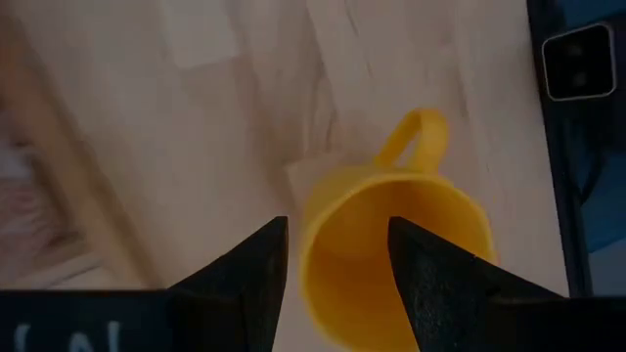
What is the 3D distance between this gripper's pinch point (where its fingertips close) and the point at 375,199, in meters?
0.121

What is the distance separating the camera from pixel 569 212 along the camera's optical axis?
0.251 meters

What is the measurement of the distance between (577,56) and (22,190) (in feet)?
1.103

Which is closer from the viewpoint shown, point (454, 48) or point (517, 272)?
point (454, 48)

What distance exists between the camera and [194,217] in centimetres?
22.2

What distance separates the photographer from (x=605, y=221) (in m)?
0.256

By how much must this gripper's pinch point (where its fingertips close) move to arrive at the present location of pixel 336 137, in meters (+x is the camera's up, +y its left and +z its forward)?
(0.048, -0.005, 0.113)

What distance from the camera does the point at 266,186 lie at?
224mm

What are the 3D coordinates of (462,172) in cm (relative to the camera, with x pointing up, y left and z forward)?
(0.5, -11.0, 23.7)

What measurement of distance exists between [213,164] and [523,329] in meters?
0.200

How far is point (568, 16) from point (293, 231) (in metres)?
0.249

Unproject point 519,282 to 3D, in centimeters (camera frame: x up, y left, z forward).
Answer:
(-2.1, -4.2, 6.4)

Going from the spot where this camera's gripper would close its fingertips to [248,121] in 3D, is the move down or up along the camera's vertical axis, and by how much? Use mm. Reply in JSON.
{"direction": "up", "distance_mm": 58}

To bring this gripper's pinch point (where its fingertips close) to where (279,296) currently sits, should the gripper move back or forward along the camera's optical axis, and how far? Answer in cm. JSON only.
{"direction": "back", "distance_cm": 2.0}

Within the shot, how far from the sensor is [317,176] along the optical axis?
0.226 m

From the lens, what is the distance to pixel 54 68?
19.7 cm

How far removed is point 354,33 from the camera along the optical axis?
0.212m

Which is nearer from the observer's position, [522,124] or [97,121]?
[97,121]

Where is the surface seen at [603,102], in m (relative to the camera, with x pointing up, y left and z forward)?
(0.048, -0.178, 0.193)

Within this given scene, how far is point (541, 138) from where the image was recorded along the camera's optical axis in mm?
238

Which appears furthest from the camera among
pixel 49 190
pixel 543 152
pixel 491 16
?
pixel 543 152

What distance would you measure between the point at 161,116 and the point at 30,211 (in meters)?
0.089

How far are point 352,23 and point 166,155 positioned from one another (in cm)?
15.3

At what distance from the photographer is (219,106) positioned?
211 millimetres

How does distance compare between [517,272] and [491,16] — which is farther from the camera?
[517,272]

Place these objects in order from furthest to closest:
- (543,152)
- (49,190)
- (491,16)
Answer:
1. (543,152)
2. (491,16)
3. (49,190)

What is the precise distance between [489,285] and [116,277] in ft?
0.738
